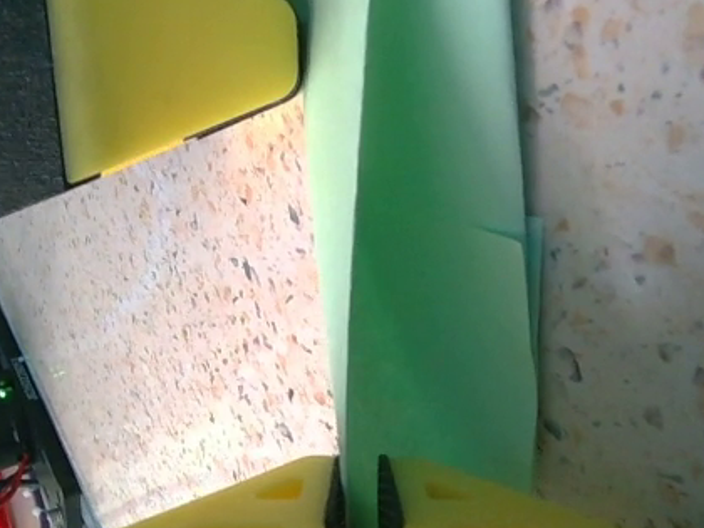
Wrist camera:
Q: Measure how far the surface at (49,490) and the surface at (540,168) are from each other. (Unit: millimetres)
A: 447
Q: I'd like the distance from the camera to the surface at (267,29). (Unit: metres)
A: 0.098
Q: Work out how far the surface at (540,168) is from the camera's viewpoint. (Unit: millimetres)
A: 80
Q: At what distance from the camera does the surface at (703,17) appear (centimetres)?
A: 6.1
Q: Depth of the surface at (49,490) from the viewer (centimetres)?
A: 43.3
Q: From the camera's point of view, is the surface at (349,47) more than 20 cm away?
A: No.
